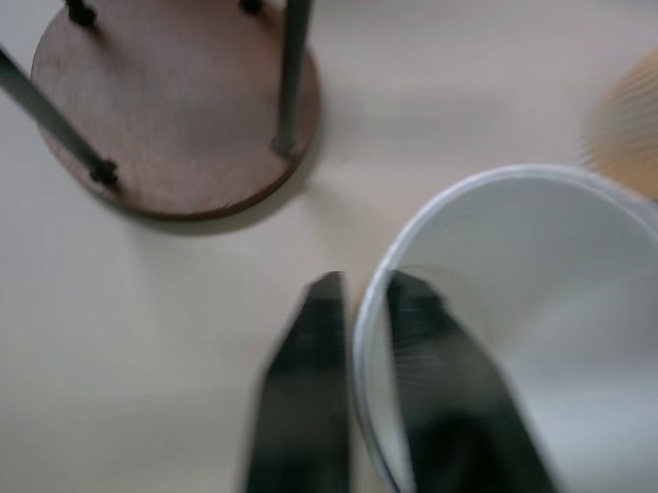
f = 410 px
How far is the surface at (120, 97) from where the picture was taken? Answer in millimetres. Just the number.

145

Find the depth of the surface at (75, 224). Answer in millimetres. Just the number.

140

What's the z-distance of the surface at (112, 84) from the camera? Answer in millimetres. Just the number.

146

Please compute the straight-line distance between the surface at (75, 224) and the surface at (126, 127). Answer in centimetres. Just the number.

3.9

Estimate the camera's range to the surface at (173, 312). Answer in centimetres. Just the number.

14.0

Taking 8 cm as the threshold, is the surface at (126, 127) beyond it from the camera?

yes

